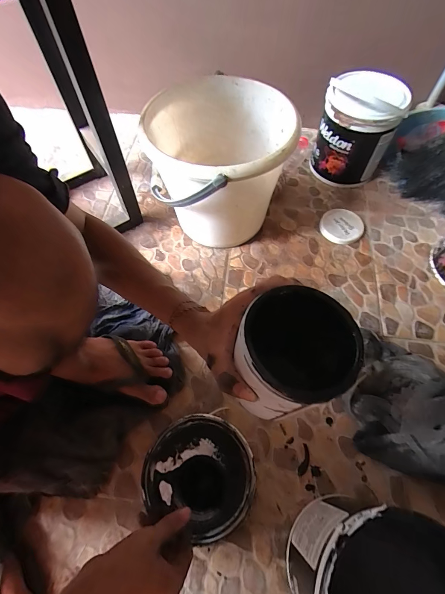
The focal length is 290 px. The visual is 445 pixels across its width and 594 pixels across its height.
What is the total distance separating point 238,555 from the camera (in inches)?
17.04

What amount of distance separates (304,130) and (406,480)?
3.009ft

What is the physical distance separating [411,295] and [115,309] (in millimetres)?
627

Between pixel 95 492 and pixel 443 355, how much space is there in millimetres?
665

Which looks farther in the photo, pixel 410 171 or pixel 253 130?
pixel 410 171

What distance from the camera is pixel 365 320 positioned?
0.60 m

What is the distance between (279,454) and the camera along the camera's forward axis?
1.626ft

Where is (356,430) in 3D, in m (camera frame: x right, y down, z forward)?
(0.232, 0.230, 0.509)

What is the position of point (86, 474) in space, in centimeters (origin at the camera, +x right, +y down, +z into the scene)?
(-20.0, 26.2, 43.3)

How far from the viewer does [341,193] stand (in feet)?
2.53

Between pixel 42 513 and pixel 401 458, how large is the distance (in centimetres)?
56.7

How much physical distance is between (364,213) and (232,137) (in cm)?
37.0

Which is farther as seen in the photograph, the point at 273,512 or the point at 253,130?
the point at 253,130

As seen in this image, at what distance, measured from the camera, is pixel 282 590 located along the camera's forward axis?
0.41 meters

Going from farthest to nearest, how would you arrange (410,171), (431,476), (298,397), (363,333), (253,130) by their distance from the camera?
(410,171)
(253,130)
(363,333)
(431,476)
(298,397)

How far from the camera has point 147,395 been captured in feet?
1.65

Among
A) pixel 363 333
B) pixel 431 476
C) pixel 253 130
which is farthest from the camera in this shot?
pixel 253 130

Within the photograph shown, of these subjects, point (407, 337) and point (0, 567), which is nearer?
point (0, 567)

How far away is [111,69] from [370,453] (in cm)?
117.5

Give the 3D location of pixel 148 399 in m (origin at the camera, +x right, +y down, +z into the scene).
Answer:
(-0.126, 0.176, 0.503)

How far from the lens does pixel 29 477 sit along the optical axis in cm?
40.5

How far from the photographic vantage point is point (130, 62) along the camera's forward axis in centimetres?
86.1

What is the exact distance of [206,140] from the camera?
0.65m
